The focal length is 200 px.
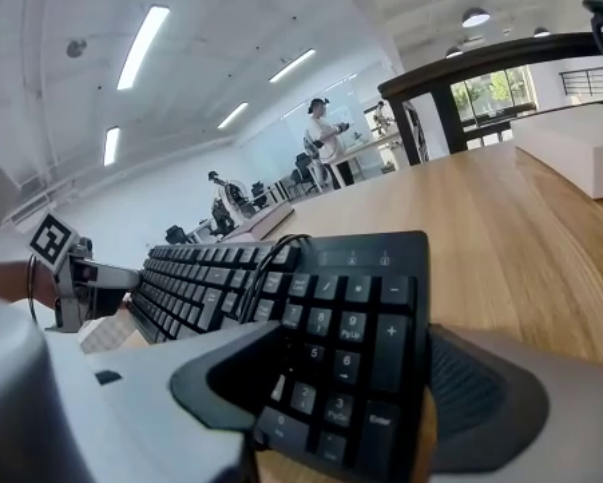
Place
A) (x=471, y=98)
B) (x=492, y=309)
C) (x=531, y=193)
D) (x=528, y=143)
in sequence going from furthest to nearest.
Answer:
(x=471, y=98) > (x=528, y=143) > (x=531, y=193) > (x=492, y=309)

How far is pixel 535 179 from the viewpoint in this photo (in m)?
0.149

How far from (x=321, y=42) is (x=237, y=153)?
444.0 cm

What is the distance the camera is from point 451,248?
166mm

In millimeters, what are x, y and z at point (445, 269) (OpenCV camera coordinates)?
(128, 28, 150)

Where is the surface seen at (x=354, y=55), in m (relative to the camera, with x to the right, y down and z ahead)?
(1.072, -4.594, 3.666)

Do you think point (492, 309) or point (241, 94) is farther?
point (241, 94)

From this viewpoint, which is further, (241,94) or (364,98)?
(241,94)

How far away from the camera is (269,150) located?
613.6 cm

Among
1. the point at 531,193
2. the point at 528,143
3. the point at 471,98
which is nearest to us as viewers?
the point at 531,193

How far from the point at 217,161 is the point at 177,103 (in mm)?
2344

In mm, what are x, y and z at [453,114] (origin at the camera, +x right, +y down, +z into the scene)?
(435, -380, 413)

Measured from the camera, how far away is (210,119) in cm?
567.7

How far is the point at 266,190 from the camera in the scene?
652.5 centimetres

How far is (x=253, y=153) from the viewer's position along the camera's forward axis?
6.445 metres

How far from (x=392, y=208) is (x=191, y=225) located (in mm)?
6136

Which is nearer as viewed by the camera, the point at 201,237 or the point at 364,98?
the point at 364,98

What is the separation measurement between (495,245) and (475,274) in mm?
43

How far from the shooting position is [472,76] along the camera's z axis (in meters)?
0.323

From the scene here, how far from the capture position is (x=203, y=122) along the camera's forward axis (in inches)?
221.13

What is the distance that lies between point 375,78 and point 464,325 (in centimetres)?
580.1

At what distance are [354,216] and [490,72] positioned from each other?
59.5 centimetres

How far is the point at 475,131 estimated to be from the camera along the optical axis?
408 millimetres
